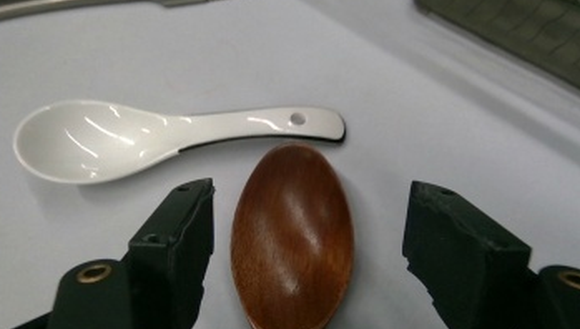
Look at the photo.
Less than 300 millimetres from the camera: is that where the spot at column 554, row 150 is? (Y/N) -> Y
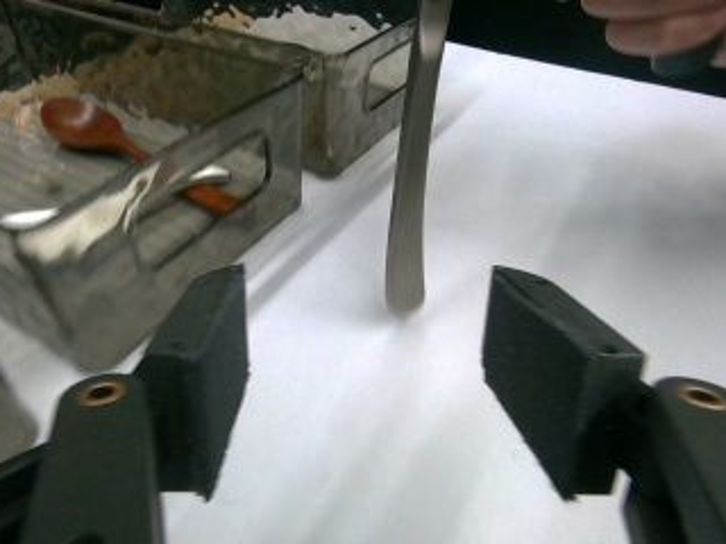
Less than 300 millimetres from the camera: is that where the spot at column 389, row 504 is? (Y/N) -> Y
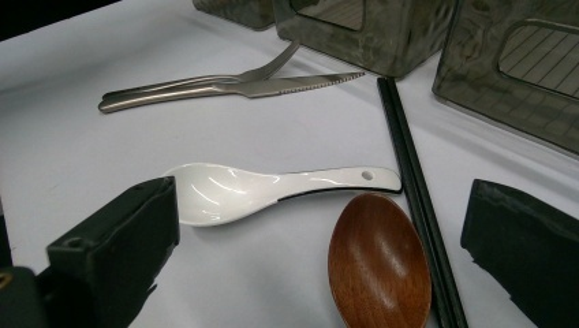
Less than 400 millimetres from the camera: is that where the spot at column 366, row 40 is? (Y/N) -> Y
